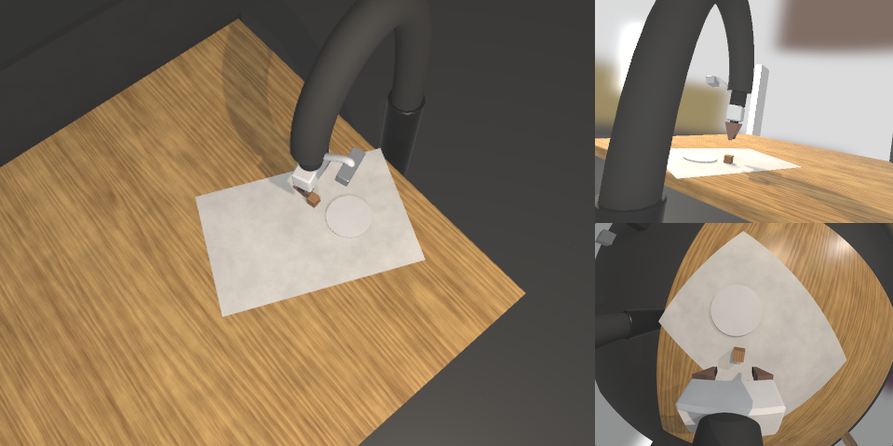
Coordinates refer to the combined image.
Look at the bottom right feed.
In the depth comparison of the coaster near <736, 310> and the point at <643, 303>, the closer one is the coaster near <736, 310>.
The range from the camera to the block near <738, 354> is 8.5 inches.
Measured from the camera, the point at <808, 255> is 7.7 inches away.
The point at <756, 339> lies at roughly 9.2 inches from the camera.
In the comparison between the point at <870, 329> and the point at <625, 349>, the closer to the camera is the point at <870, 329>.
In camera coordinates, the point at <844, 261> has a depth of 7.5 inches.
